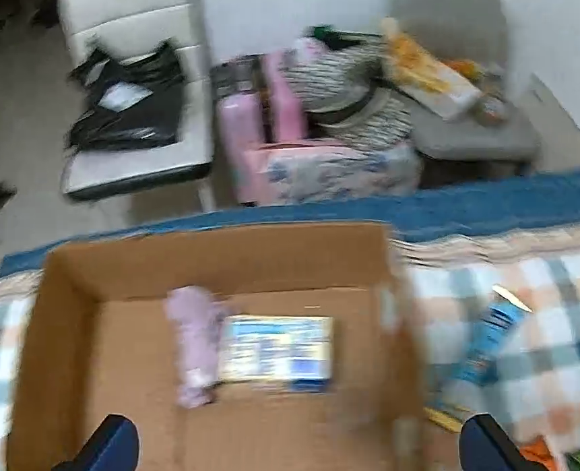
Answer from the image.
What's the distance to the blue tube-like pack at <485, 339> from the camera position, in metres?
Answer:
0.393 meters
What's the distance to the pink case at <241, 124> from the camera position, in metres?
Answer:
1.133 meters
What's the distance to the white chair at <138, 5> from the camera position, in metres?
Answer:
1.048 meters
What's the distance to the cardboard box at <220, 467> from the camera position, in metres?
Answer:
0.343 meters
What's the distance to the blue-and-white packet at <279, 354> from the camera position, in metres?
Answer:
0.362 meters
What's the distance to the spot at pixel <423, 238> from the camera position, in metres?
Answer:
0.496 meters
Determine whether the spot at pixel <240, 418> is located at a distance greater than 0.8 meters from the camera.
Answer:
no
